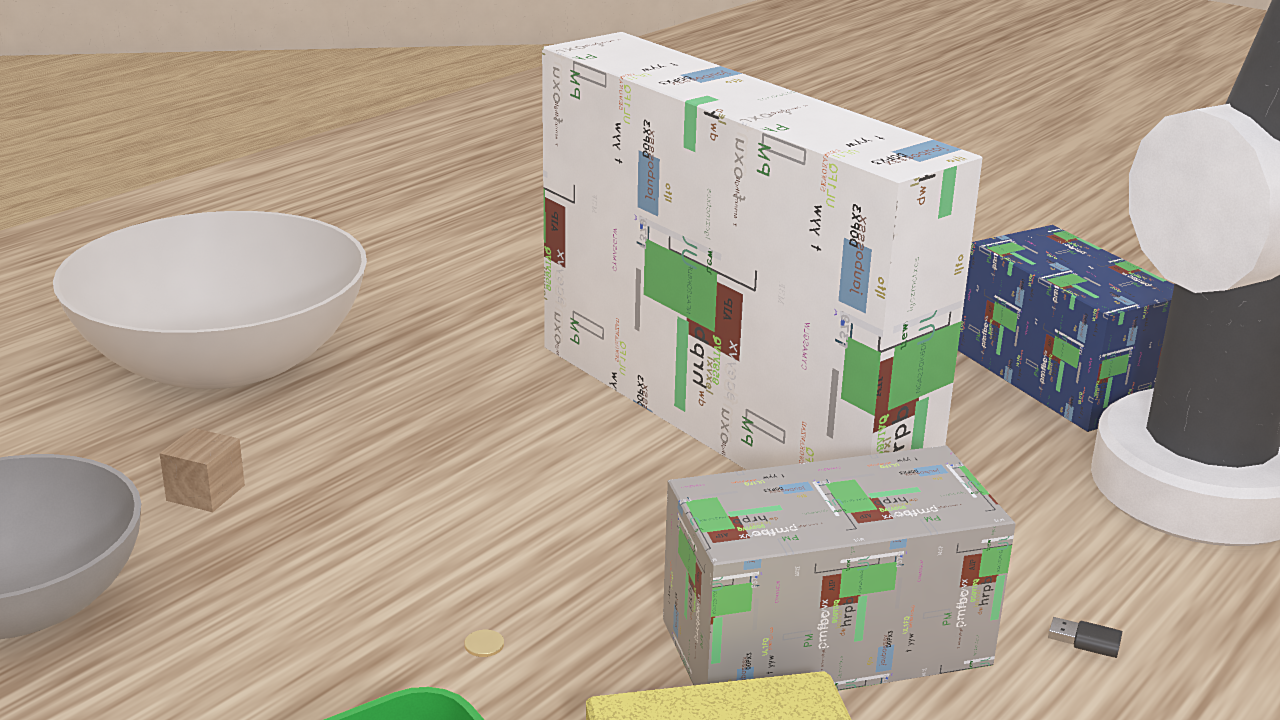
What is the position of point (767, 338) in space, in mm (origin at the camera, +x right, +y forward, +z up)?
(67, 794, 11)

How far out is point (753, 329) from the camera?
80.1 cm

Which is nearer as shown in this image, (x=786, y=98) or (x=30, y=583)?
(x=30, y=583)

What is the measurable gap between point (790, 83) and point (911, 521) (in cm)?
91.1

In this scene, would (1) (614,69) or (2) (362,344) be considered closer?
(1) (614,69)

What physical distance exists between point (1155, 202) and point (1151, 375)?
16.9 cm

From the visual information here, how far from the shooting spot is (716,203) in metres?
0.797

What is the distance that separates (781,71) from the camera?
5.035 feet

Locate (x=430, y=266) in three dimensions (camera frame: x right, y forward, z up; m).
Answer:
(-0.149, 1.081, 0.066)

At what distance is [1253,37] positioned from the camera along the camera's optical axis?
5.551 feet

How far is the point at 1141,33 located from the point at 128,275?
118.8 cm

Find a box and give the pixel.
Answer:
[1063, 320]

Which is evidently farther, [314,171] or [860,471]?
[314,171]

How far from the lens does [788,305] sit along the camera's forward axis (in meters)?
0.774

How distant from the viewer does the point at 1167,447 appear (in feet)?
2.626

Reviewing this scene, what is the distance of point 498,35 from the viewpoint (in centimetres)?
413.9

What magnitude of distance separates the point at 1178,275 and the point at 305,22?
359.3 cm

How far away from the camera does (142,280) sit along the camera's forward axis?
3.191 ft
